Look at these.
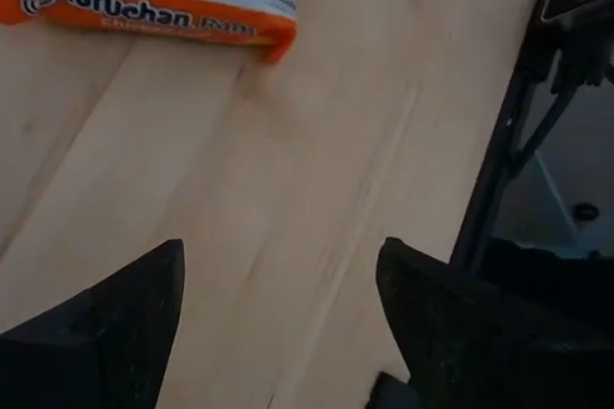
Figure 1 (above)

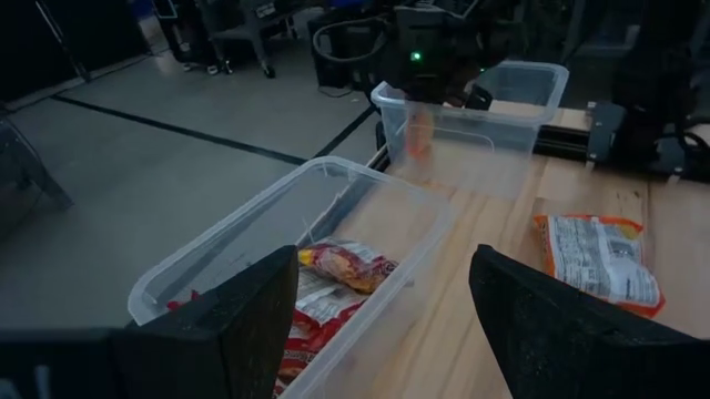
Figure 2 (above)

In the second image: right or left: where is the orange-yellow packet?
right

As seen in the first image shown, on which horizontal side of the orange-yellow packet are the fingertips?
right

